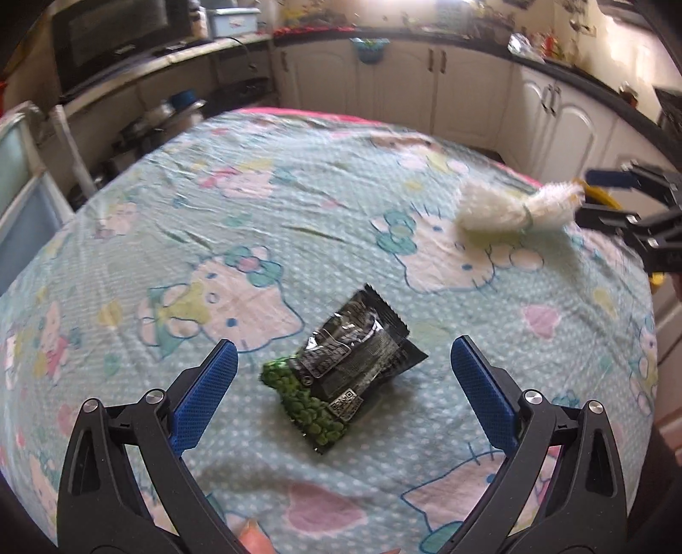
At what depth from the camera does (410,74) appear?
1.021m

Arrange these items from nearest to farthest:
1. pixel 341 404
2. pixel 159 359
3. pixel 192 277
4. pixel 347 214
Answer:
1. pixel 341 404
2. pixel 159 359
3. pixel 192 277
4. pixel 347 214

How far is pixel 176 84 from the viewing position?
830mm

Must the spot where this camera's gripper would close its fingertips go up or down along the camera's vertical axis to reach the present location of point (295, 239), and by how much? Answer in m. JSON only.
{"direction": "up", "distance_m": 0.058}

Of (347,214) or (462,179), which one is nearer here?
(347,214)

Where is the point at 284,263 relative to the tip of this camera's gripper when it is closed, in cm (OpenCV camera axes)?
(-3.8, -4.0, 4.9)

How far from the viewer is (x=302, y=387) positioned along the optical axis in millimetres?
108

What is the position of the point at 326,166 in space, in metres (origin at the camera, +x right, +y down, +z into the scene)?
(-0.014, -0.109, 0.258)

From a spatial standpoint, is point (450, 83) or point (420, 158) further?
point (450, 83)

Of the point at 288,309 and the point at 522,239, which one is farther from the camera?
the point at 522,239

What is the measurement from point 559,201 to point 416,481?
24.5 cm

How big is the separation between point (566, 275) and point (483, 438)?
155 millimetres

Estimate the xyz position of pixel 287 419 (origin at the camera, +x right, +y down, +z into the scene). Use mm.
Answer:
(-27, 74, 114)

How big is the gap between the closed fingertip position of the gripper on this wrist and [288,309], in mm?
42

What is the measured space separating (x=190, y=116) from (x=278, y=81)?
75.1 cm

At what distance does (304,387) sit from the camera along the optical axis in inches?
4.25

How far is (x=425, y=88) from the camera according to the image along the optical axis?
1068mm

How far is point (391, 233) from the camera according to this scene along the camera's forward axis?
0.193 m

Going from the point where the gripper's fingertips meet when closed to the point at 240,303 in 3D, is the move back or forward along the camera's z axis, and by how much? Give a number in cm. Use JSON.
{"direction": "forward", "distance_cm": 3.0}

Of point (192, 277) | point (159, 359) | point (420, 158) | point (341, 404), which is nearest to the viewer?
point (341, 404)

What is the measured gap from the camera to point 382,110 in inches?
47.99

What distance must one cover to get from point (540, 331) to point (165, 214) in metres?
0.349

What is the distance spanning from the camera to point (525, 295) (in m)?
0.152

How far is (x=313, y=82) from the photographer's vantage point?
1.139 metres

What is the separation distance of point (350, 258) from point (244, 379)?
0.104 metres

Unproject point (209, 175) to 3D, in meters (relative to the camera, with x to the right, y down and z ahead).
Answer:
(-0.156, -0.114, 0.272)

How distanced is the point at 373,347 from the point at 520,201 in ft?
0.609
